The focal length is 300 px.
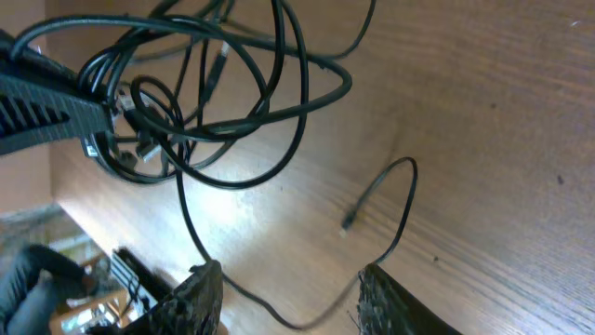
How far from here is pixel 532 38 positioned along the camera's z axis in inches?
8.74

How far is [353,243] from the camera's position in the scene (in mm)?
331

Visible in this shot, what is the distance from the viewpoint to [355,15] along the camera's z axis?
29.1cm

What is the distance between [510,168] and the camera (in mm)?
242

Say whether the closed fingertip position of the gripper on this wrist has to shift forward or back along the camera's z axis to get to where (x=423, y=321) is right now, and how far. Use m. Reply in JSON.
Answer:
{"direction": "back", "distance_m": 0.035}

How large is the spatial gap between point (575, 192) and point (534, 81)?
0.289ft

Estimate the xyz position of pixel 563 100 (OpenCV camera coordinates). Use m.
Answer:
(0.196, -0.049, 0.218)

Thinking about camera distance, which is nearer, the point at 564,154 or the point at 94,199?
the point at 564,154

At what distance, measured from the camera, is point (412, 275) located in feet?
0.99

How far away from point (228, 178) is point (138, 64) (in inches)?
10.36

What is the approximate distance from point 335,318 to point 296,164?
191 millimetres

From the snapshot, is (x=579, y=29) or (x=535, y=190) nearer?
(x=579, y=29)

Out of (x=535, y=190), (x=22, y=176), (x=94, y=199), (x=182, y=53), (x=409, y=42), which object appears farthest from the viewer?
(x=22, y=176)

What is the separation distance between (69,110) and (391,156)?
0.831ft

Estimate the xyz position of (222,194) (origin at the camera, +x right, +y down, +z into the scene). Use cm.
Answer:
(-10.4, 3.9, 43.5)

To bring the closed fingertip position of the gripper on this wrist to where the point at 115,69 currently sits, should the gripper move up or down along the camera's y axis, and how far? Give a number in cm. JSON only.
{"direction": "up", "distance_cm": 7.6}

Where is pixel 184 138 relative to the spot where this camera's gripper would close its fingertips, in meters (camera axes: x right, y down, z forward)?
(-0.053, -0.049, 0.051)

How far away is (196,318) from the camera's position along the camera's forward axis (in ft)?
0.23

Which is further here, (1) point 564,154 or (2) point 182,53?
(2) point 182,53

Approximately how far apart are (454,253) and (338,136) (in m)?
0.16

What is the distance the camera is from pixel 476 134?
251mm

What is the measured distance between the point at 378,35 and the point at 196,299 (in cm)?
28.1

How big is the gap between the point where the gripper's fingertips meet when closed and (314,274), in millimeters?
290

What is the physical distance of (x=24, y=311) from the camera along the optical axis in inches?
52.76

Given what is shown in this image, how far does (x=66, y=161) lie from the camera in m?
0.73

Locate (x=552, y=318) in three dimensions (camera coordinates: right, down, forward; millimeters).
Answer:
(209, 123, 242)

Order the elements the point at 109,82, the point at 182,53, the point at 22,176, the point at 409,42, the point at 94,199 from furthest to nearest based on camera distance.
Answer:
the point at 22,176 > the point at 94,199 > the point at 182,53 > the point at 409,42 > the point at 109,82
